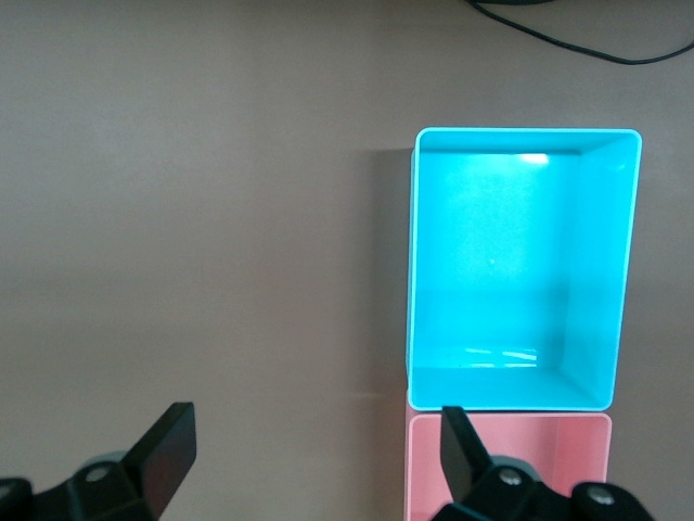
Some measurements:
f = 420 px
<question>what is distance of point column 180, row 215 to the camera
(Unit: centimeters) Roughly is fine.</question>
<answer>55 cm.</answer>
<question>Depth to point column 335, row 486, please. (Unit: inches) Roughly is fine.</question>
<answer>24 in.</answer>
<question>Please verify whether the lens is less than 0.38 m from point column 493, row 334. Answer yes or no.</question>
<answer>No.</answer>
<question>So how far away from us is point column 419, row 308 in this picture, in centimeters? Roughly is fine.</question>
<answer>57 cm.</answer>
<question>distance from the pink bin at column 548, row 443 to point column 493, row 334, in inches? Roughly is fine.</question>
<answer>7 in.</answer>
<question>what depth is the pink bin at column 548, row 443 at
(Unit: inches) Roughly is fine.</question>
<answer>23 in.</answer>
